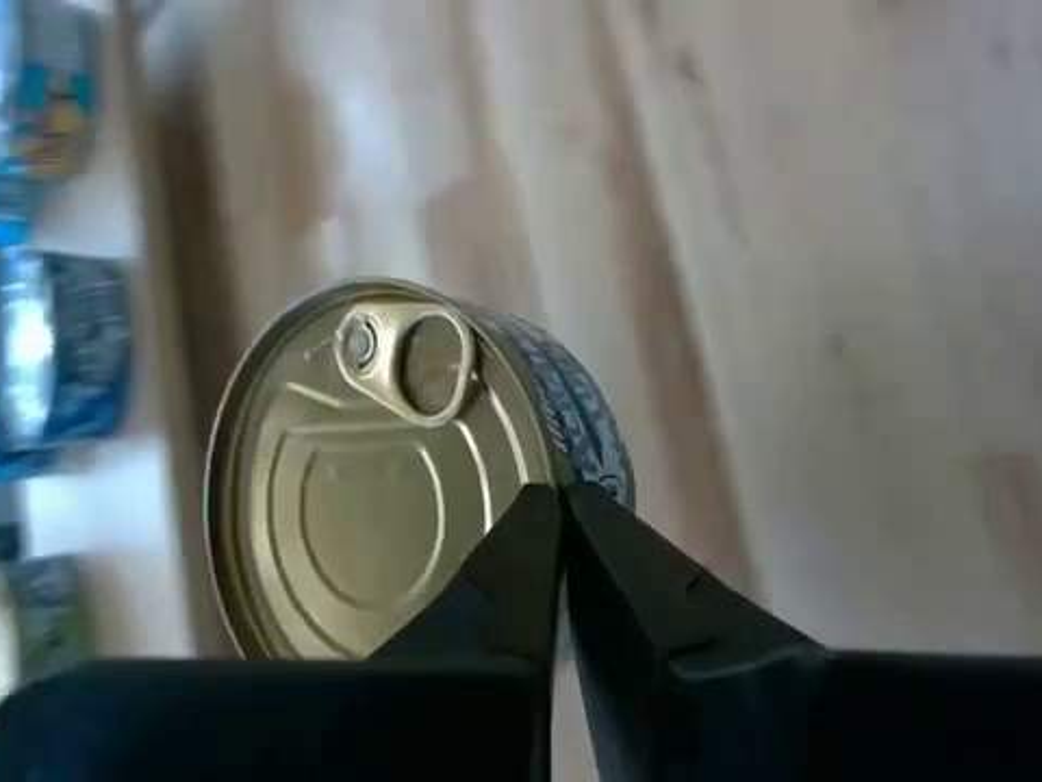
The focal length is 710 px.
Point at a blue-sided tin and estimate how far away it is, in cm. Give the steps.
Location: (57, 292)
Endpoints: (62, 255), (62, 444)
Apparent size = 444 - 255 = 189 px
Real size ≈ 7.7 cm
Distance from the camera = focal length * real size / apparent size = 710 * 7.7 / 189 = 28.9 cm
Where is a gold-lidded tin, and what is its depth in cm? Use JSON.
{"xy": [411, 405], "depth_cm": 12.1}
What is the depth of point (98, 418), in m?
0.286
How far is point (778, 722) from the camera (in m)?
0.041
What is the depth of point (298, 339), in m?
0.136
